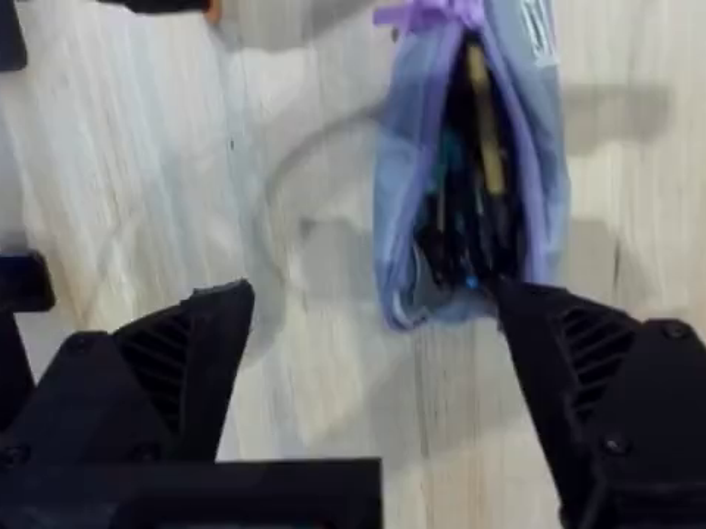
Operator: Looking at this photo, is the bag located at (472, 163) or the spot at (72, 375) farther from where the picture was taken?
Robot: the bag located at (472, 163)
